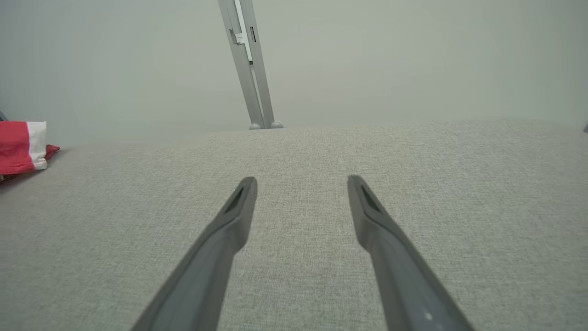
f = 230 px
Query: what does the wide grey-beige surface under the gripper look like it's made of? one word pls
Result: Fabric
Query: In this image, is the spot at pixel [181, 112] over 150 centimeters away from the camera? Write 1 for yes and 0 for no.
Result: 0
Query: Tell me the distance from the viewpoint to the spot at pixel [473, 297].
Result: 13.7 centimeters
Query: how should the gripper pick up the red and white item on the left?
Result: Pinch it gently from above
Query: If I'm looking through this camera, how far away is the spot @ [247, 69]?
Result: 62.4 centimeters
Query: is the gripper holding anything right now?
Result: No, the jaws are empty
